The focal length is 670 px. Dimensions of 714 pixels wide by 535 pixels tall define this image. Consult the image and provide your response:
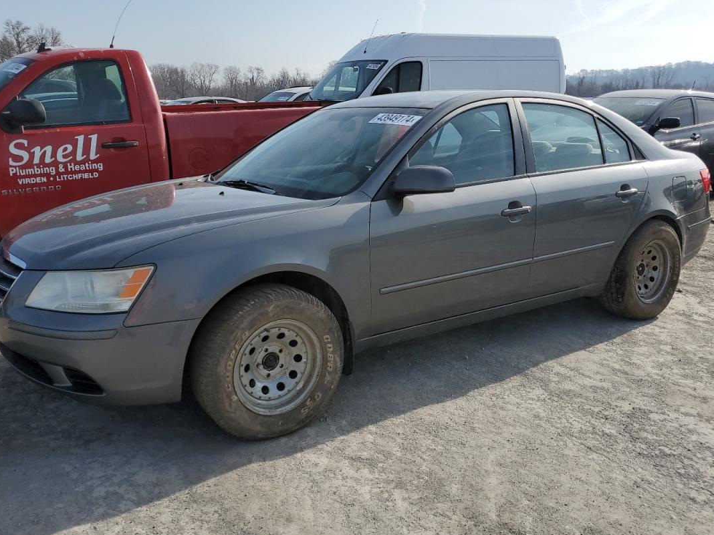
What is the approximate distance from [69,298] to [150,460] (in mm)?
826

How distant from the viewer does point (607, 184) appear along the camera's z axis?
4.49 m

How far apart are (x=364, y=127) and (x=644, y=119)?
22.4 feet

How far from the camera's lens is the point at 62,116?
5.69 metres

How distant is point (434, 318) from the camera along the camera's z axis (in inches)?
152

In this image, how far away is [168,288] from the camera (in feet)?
9.54

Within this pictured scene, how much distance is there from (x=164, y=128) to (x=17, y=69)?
1.29 m

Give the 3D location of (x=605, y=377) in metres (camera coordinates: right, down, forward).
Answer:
(1.47, 0.65, 4.02)

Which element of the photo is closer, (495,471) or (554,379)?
(495,471)

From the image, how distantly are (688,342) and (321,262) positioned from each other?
2.78m

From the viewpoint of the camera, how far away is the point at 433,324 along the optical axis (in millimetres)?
3864

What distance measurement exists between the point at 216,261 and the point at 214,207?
20.2 inches

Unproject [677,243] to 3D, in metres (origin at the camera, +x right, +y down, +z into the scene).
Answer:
(2.33, -0.18, 4.95)

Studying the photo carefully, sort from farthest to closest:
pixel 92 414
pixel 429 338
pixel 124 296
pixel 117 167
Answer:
1. pixel 117 167
2. pixel 429 338
3. pixel 92 414
4. pixel 124 296

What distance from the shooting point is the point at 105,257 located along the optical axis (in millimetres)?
2926

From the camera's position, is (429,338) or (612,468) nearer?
(612,468)

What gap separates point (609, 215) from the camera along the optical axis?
4.48 metres

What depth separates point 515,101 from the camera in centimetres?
427

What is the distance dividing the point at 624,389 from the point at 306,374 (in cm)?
186

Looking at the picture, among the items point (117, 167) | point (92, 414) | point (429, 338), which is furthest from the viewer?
point (117, 167)

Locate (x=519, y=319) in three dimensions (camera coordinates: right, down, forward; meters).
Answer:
(1.19, 0.38, 4.98)

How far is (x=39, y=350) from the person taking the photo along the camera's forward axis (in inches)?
117

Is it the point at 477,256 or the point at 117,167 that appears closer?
the point at 477,256
